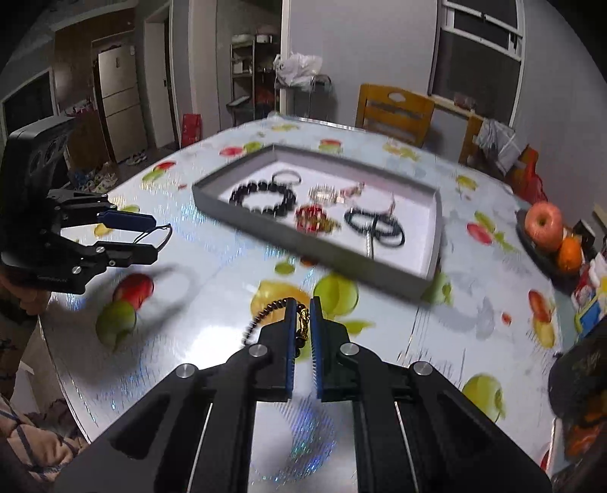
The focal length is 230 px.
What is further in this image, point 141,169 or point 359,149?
point 141,169

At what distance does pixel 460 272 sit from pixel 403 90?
3.757 feet

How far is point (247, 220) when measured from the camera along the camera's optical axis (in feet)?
0.811

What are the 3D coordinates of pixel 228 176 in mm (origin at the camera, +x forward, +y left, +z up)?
(329, 110, 109)

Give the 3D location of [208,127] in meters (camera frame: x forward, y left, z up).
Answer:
(2.180, 1.022, 1.333)

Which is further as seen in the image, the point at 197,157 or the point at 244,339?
the point at 197,157

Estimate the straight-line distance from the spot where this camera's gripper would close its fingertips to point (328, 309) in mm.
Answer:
72

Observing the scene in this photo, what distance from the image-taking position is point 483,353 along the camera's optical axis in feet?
0.509

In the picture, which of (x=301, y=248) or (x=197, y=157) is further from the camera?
(x=197, y=157)

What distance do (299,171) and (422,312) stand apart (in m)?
0.291

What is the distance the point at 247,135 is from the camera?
0.537m

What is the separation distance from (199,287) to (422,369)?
7.78 inches

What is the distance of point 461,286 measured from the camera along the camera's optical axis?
0.709 ft

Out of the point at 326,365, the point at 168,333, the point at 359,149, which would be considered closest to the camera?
the point at 326,365

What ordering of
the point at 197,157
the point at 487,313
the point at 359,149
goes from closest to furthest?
1. the point at 487,313
2. the point at 197,157
3. the point at 359,149

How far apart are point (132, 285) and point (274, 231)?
0.165 meters

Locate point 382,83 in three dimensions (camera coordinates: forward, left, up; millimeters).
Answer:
(1019, -459, 935)

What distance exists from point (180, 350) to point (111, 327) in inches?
3.31

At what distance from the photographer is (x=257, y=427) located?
4.78 inches

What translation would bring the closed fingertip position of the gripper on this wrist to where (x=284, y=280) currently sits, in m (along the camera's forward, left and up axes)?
(0.089, 0.017, 0.007)

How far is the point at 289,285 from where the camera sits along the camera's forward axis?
0.214 m

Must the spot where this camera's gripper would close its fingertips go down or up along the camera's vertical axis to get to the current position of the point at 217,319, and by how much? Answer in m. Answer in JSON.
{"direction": "down", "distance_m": 0.023}

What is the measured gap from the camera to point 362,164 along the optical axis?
1.106 feet

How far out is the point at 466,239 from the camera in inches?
10.90

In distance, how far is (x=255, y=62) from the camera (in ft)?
6.016

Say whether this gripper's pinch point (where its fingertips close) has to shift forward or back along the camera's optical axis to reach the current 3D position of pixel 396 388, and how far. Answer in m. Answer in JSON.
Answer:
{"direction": "back", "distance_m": 0.066}

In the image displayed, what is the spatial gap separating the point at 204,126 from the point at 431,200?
8.325ft
